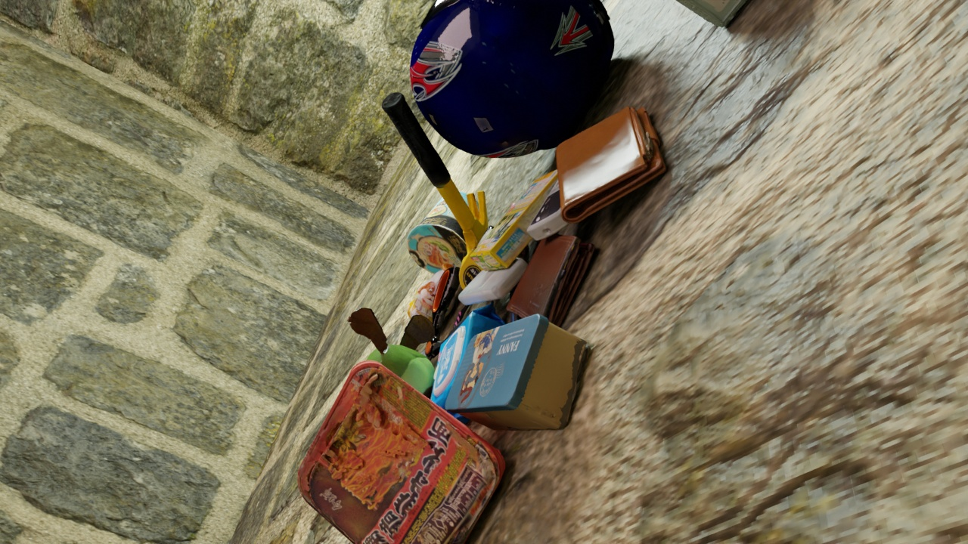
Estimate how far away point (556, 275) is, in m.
0.711
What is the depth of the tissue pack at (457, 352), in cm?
80.3
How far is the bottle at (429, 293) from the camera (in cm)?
108.9
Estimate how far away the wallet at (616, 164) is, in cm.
68.7
